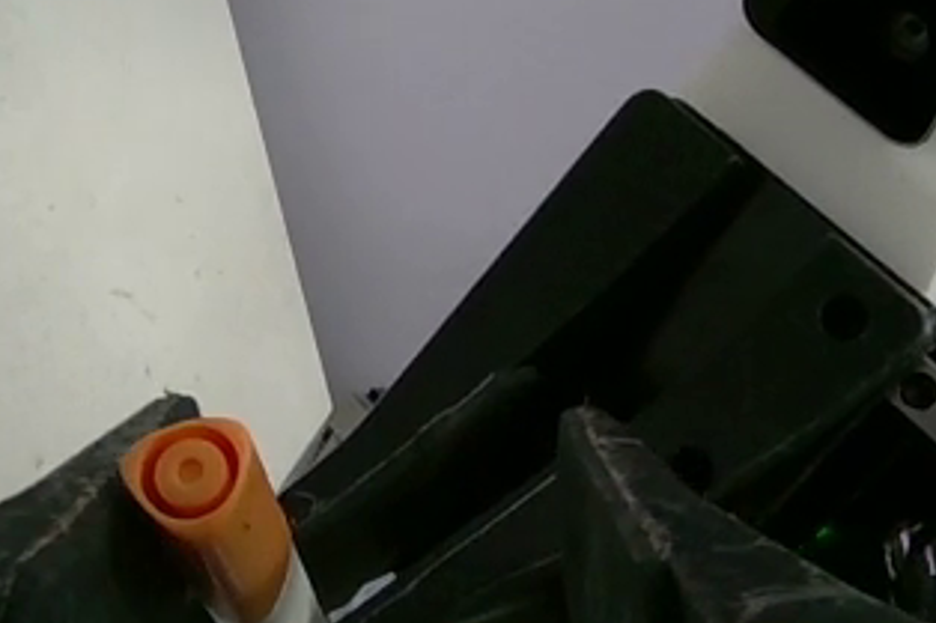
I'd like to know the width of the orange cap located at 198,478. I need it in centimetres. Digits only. 1.0
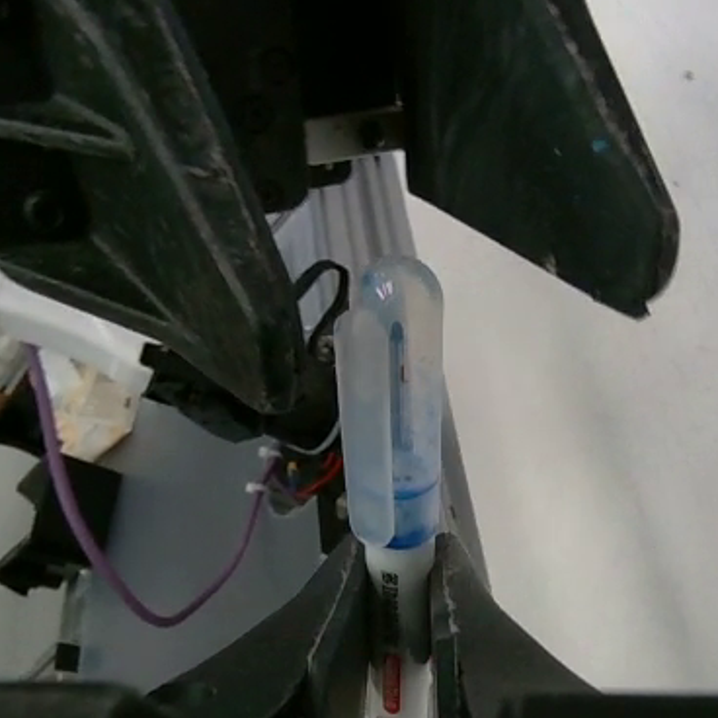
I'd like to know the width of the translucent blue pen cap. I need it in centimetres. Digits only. 1.5
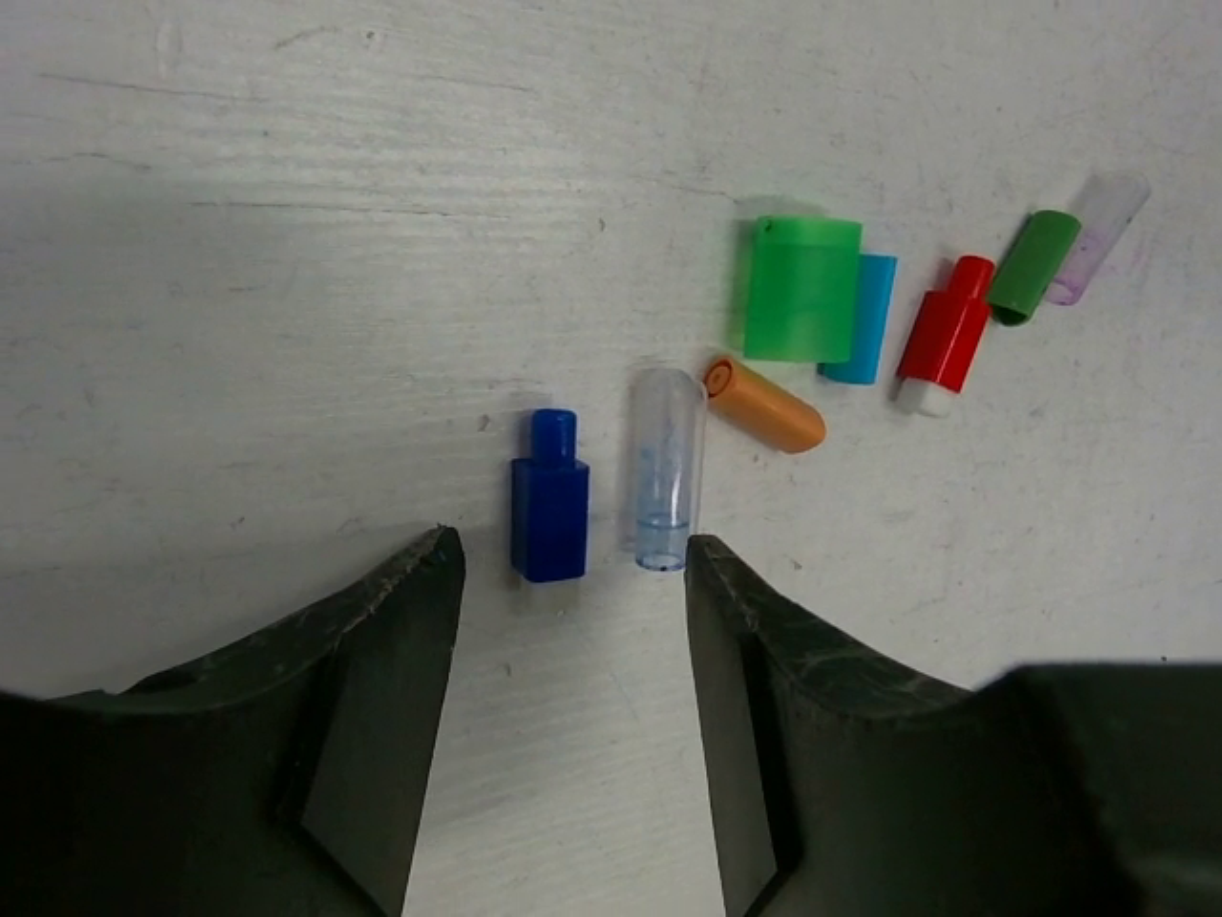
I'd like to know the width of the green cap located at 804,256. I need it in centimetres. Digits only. 2.4
